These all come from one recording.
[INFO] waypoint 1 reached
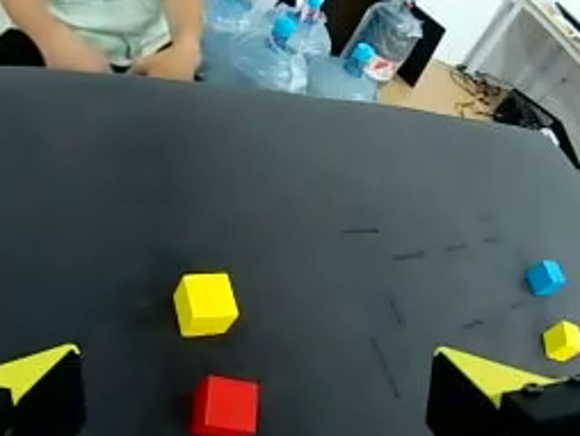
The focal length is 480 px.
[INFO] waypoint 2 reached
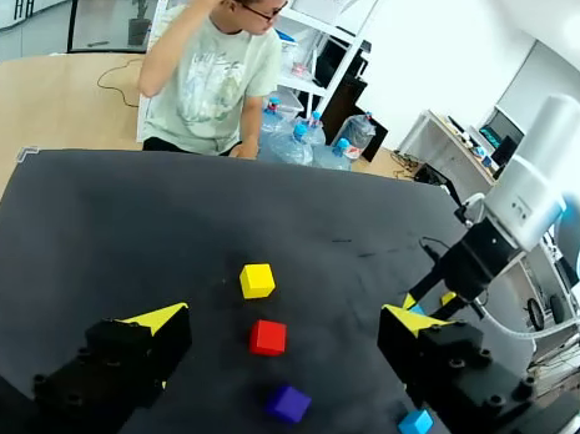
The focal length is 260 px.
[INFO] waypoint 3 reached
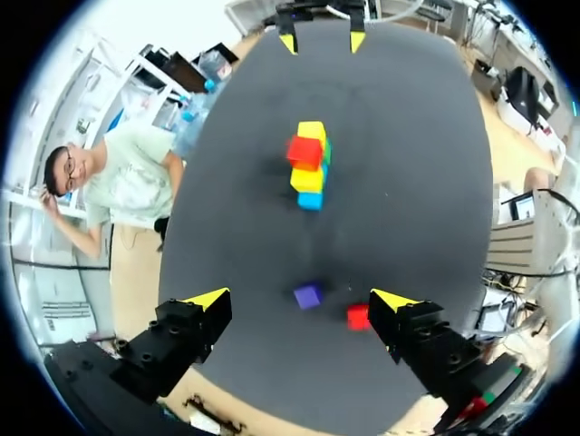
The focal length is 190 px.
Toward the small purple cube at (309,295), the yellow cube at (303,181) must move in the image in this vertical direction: down.
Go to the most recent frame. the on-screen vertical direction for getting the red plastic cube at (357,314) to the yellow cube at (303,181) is up
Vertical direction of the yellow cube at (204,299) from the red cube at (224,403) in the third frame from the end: up
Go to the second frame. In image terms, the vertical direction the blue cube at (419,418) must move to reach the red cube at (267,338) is up.
